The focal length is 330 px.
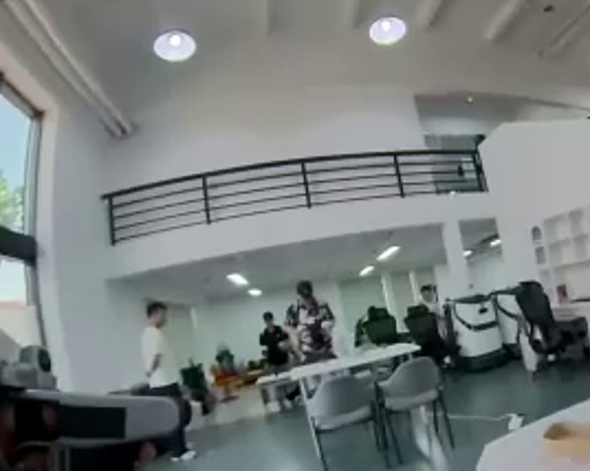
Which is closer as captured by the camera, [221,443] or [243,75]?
[221,443]

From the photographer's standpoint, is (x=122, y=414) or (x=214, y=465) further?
(x=214, y=465)

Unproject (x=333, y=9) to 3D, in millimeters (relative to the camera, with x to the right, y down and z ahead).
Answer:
(463, -3912, 5479)

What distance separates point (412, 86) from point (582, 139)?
11.198 feet

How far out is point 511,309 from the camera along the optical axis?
3913mm

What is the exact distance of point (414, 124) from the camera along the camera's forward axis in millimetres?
5667

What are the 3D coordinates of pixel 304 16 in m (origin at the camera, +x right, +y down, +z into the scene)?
(0.001, -3.800, 5.600)

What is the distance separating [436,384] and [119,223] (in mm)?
5127

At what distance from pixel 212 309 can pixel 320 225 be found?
4.329 meters

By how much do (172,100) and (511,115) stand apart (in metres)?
6.873

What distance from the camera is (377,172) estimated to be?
17.595 feet

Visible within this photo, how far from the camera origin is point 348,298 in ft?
24.344

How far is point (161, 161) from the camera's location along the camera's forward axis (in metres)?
5.597

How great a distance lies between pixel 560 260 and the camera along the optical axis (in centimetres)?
329.9

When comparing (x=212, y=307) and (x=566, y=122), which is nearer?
(x=566, y=122)

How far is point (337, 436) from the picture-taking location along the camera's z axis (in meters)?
2.786

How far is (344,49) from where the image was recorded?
603.3 centimetres

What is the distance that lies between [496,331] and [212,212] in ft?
14.780

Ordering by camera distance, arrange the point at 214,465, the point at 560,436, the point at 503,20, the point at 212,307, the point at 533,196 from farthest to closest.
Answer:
1. the point at 212,307
2. the point at 503,20
3. the point at 533,196
4. the point at 214,465
5. the point at 560,436

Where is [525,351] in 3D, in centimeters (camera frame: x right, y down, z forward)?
(280.9, 135.1, 325.4)

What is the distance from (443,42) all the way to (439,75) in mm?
876

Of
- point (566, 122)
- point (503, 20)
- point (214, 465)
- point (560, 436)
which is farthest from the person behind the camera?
point (503, 20)

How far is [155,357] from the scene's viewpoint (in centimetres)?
342.2
